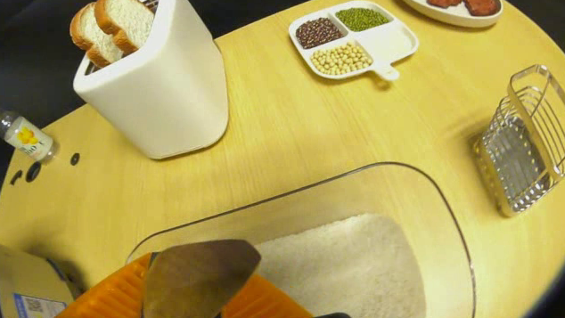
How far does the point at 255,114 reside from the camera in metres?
0.356

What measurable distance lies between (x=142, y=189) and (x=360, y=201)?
26.5cm

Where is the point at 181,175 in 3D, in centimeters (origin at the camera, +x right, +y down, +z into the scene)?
(-12.3, 2.5, 33.4)

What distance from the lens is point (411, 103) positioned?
30.6 cm

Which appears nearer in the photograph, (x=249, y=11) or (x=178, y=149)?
(x=178, y=149)

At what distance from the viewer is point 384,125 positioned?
30.3cm

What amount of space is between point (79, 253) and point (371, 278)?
13.91 inches

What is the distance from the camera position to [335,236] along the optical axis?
0.789 feet

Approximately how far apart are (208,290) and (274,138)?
0.845 feet

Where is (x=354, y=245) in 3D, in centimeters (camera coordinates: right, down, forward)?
(6.7, 8.2, 23.1)

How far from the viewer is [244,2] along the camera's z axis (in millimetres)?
509

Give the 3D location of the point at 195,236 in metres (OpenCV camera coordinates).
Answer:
(-0.086, 0.095, 0.284)

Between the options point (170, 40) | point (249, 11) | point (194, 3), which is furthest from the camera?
point (249, 11)

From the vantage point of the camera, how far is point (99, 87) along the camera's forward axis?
0.214m

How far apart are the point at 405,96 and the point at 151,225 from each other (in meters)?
0.346

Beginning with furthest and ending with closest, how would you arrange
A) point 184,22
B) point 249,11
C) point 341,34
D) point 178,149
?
1. point 249,11
2. point 341,34
3. point 178,149
4. point 184,22

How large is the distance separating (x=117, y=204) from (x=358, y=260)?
0.306m

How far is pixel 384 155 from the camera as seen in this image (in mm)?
286

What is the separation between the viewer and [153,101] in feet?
0.812

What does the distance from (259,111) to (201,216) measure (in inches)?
6.39

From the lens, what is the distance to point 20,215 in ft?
1.170

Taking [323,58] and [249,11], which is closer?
[323,58]

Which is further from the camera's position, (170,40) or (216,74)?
(216,74)
